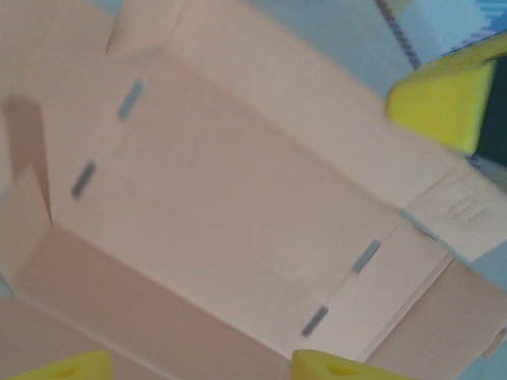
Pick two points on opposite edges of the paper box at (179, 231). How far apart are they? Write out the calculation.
Real size ~ 16.7 cm
Endpoints: (98, 341), (313, 50)
Size in the image = sqrt((313 - 98)**2 + (341 - 50)**2) = 362 px
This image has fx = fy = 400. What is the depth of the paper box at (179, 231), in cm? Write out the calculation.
Depth = focal length * real size / size in the image = 400 * 16.7 / 362 = 18.5 cm
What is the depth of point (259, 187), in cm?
20.3
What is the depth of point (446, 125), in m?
0.159
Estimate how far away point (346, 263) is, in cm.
21.3
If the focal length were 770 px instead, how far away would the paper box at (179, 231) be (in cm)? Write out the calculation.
Depth = focal length * real size / size in the image = 770 * 16.7 / 362 = 35.5 cm
